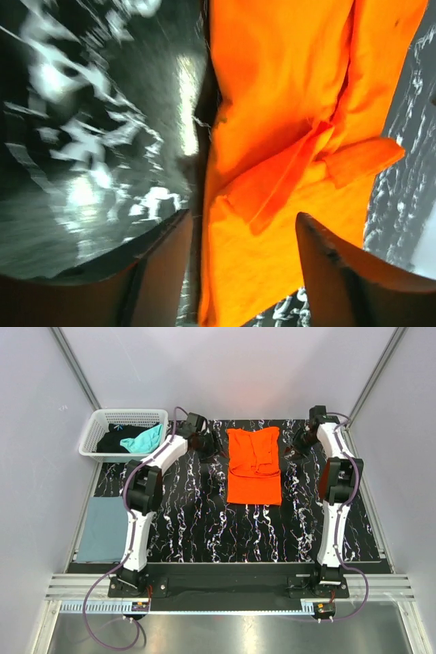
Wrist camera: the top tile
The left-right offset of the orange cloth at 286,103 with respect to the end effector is 26 millimeters right.
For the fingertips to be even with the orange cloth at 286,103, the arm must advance 84 millimeters.
